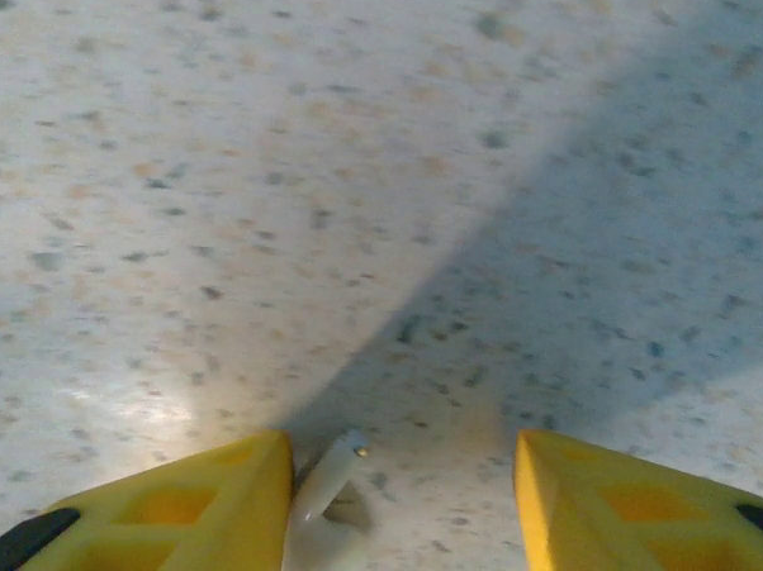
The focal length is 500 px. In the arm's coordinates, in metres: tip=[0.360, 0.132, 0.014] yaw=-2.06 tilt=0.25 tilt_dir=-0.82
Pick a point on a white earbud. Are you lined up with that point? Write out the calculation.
White earbud: at (321, 484)
Spot straight below the gripper: (402, 447)
Offset right in the picture ≈ -0.016 m
Offset up in the picture ≈ -0.006 m
Picture right, in the arm's axes = (cos(yaw), sin(yaw)) = (cos(-2.06), sin(-2.06)) = (-0.470, -0.883)
Picture up, in the arm's axes = (-sin(yaw), cos(yaw)) = (0.883, -0.470)
Move = offset right × picture right + offset up × picture up = -0.016 × (-0.470, -0.883) + (-0.006) × (0.883, -0.470) = (0.002, 0.017) m
New position = tip + move = (0.360, 0.132) + (0.002, 0.017) = (0.362, 0.149) m
Length of the move = √(0.002² + 0.017²) = 0.017 m
Lined up (within 0.02 m)? 0.017 < 0.02, so yes
